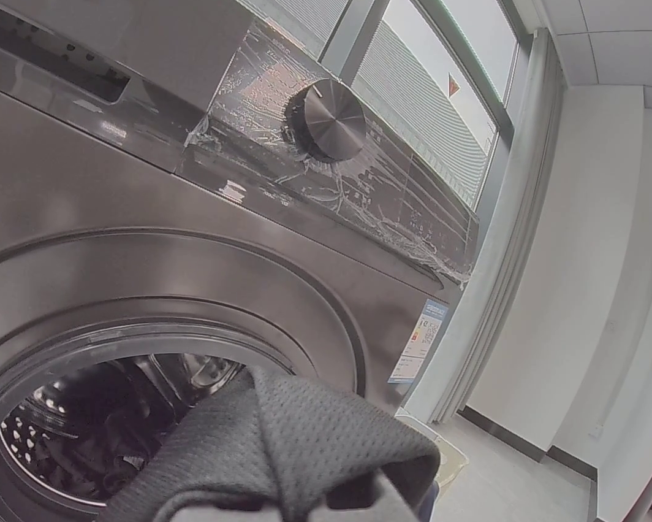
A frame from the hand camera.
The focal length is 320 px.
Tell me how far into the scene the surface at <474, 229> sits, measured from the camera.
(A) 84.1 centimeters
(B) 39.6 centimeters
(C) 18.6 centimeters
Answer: B
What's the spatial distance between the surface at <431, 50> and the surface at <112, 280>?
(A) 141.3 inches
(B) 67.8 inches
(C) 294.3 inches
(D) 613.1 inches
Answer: B
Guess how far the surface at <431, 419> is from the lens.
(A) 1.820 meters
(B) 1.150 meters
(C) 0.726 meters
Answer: A
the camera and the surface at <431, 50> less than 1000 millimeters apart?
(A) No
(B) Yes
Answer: A
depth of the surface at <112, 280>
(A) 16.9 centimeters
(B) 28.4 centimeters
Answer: A
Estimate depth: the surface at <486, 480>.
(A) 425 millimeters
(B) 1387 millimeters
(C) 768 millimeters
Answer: B
